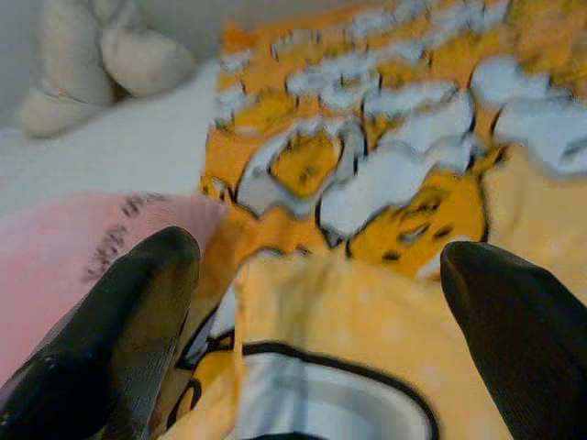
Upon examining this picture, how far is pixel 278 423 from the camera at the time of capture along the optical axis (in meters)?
0.18

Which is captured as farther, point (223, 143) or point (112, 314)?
point (223, 143)

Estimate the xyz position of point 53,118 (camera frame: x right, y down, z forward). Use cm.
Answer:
(-59.1, -24.3, 91.6)

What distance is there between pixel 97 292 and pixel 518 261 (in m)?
0.09

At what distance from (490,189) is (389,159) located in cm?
11.4

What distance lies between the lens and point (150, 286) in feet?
0.23

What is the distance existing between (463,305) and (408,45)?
69.1 cm

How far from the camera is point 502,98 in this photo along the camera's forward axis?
1.411 feet

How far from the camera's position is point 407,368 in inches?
7.07

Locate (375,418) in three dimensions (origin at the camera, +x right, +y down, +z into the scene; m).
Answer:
(0.038, 0.093, 0.172)

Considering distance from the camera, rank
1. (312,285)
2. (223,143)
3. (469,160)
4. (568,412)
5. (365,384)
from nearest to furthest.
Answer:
(568,412) → (365,384) → (312,285) → (469,160) → (223,143)

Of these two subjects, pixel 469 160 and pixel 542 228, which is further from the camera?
pixel 469 160

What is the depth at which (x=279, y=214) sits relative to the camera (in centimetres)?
38.3

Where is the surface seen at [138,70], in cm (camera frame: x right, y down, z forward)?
(-37.1, -35.3, 89.3)

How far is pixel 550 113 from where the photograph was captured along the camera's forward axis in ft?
1.25

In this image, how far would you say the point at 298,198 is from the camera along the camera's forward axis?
40.0 centimetres

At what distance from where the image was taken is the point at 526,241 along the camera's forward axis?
267mm

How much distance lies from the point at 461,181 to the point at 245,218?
0.704ft

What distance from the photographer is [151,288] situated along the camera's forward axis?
71 millimetres

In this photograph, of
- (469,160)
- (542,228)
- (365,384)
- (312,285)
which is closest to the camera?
(365,384)

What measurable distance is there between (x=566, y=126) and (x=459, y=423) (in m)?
0.33

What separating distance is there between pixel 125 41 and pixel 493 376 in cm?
103.5

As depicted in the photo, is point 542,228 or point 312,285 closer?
point 312,285
